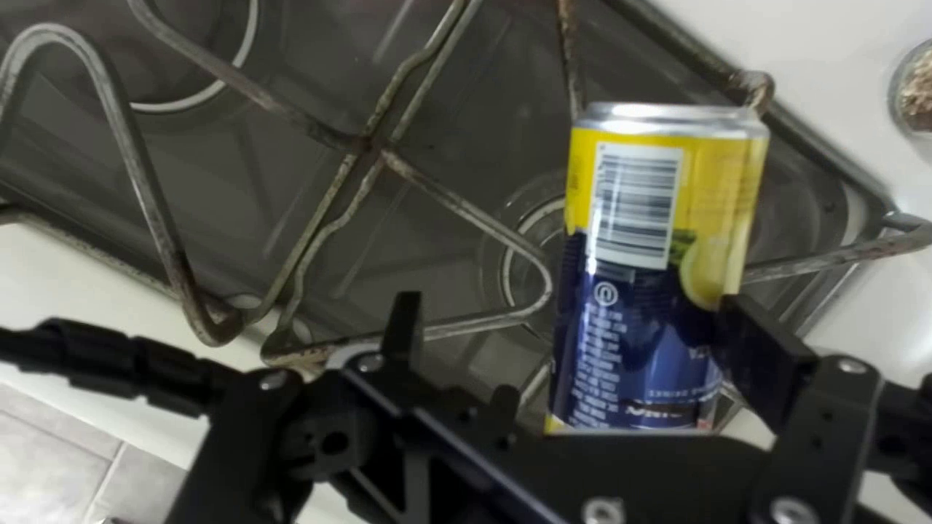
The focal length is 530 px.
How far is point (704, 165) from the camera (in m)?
0.145
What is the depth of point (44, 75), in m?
0.222
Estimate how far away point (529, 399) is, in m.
0.270
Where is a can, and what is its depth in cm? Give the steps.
Location: (665, 169)
Endpoints: (562, 261), (740, 277)
Span in the image = √((740 − 562)² + (277 − 261)²) = 179 px
Actual span ≈ 5.3 cm
Distance from the camera = focal length × actual span / span in the image = 530 × 5.3 / 179 = 15.7 cm
